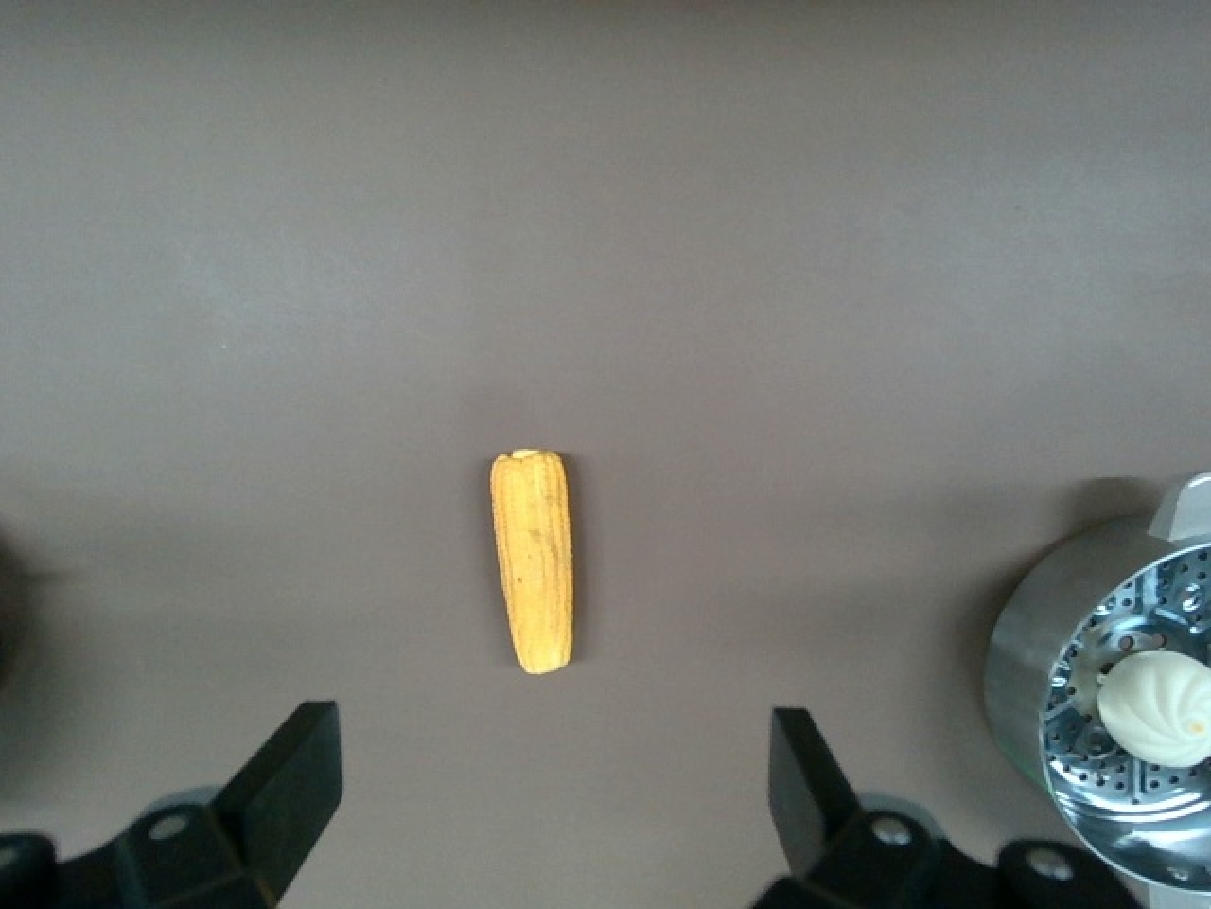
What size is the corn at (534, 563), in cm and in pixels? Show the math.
Real size: about 15.4 cm
Edges: (525, 449), (544, 672)
Size in the image = sqrt((544 - 525)^2 + (672 - 449)^2) = 224 px
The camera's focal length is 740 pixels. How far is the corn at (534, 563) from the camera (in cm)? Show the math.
Distance = focal length * real size / size in the image = 740 * 15.4 / 224 = 50.9 cm
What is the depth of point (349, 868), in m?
0.567
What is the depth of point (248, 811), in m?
0.112
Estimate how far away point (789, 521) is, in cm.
52.4
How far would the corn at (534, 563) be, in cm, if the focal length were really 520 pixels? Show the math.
Distance = focal length * real size / size in the image = 520 * 15.4 / 224 = 35.8 cm
